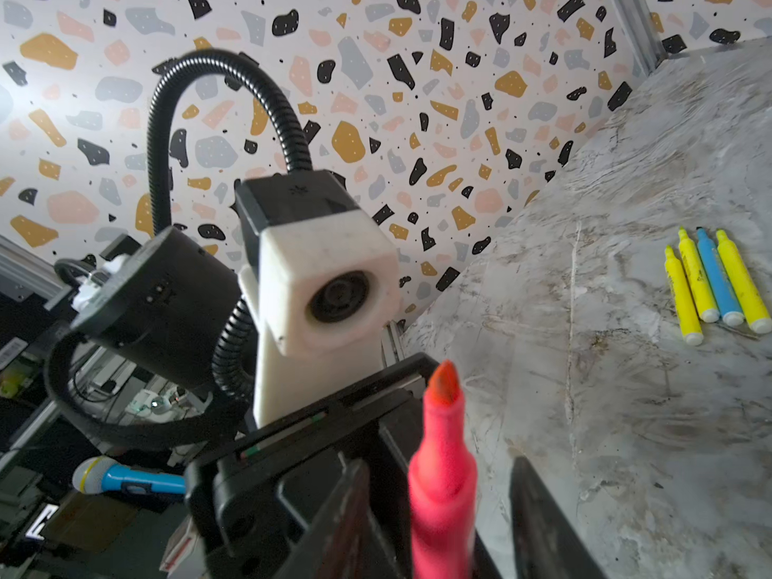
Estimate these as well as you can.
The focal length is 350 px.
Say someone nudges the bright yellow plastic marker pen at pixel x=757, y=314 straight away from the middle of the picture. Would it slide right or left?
right

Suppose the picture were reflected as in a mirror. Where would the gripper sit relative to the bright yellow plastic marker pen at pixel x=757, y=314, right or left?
right

